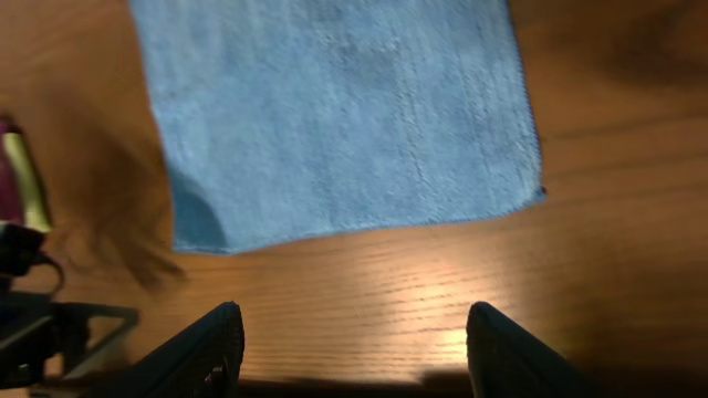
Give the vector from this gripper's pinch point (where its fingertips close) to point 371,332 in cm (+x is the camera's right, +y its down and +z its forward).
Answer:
(1.6, 6.8, 17.9)

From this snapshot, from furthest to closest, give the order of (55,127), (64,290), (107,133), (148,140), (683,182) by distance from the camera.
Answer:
1. (64,290)
2. (55,127)
3. (107,133)
4. (148,140)
5. (683,182)

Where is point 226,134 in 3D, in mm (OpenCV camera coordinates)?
(-107, -54, 306)

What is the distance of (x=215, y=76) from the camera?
30.3 cm

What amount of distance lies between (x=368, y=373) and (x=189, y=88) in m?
0.284

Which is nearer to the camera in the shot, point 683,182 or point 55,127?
point 683,182

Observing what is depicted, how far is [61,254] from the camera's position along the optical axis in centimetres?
45.7

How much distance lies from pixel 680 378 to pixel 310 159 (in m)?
0.258

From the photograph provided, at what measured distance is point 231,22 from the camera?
0.940 ft

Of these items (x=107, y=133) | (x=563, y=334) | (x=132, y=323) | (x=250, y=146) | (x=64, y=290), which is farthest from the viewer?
(x=64, y=290)

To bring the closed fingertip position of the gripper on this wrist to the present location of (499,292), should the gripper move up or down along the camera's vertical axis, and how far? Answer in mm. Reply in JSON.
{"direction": "down", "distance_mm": 26}

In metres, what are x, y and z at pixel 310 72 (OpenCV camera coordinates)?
(-0.030, -0.092, 0.262)

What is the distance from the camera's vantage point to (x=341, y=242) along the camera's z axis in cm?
27.4

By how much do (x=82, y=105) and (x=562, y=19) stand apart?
1.494 feet

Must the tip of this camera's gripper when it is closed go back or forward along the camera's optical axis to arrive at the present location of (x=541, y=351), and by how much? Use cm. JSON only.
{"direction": "back", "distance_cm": 2.8}

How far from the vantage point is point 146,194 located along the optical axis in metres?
0.365

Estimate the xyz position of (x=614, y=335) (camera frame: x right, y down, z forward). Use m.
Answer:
(0.151, 0.079, 0.204)

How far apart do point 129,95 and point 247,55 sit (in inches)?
6.07

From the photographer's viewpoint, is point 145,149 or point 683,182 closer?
point 683,182

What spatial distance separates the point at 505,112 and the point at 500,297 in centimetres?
11.6

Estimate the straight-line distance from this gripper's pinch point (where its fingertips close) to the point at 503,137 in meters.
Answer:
0.165

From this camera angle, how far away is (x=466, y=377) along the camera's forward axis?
0.807 feet

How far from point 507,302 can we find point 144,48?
375 mm

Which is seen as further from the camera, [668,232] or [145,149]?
[145,149]

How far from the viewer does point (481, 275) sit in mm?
232

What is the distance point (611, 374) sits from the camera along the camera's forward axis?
20.7 centimetres

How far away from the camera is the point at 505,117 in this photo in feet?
0.695
